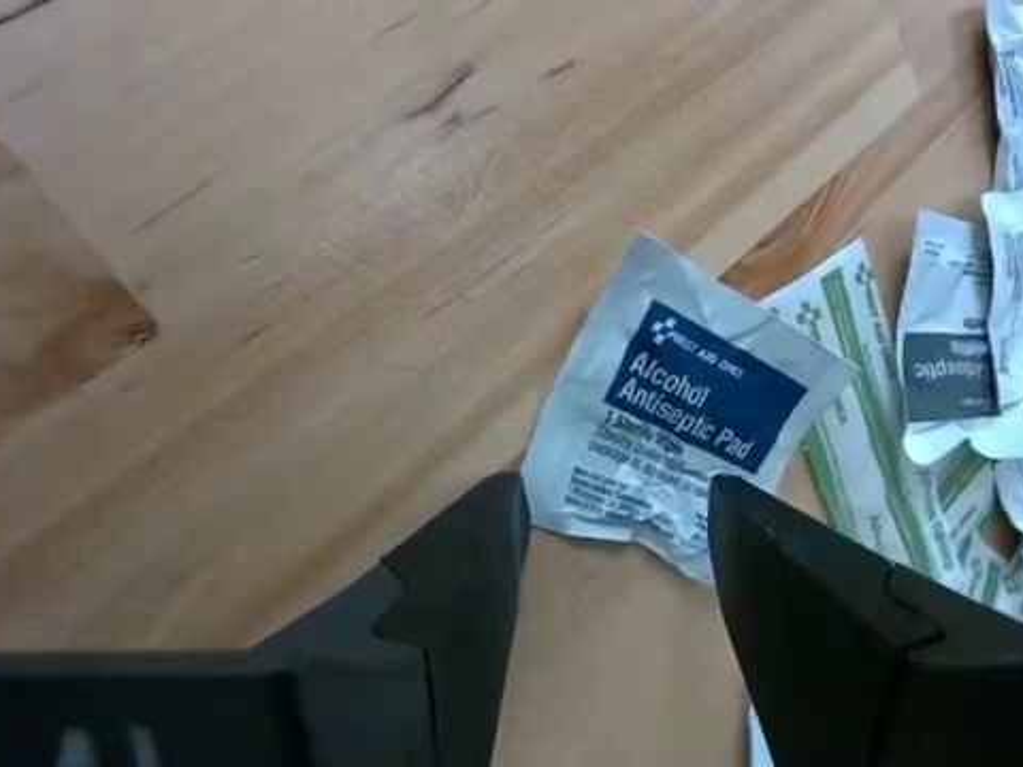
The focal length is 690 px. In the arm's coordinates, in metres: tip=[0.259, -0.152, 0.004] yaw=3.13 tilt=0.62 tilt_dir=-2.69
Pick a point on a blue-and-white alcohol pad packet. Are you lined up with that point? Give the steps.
Blue-and-white alcohol pad packet: pixel (672, 405)
Going straight down, the gripper lands at: (605, 504)
Gap right in the picture ≈ 0.013 m
Gap up in the picture ≈ 0.015 m
Picture right, in the arm's axes = (cos(yaw), sin(yaw)) = (cos(3.13), sin(3.13)) = (-1.000, 0.012)
Picture up, in the arm's axes = (-sin(yaw), cos(yaw)) = (-0.012, -1.000)
Move = gap right × picture right + gap up × picture up = 0.013 × (-1.000, 0.012) + 0.015 × (-0.012, -1.000) = (-0.013, -0.015) m
Goal = tip + move = (0.259, -0.152) + (-0.013, -0.015) = (0.246, -0.167) m
Length of the move = √((-0.013)² + (-0.015)²) = 0.01985 m
Lined up (within 0.02 m)? 0.01985 < 0.02, so yes
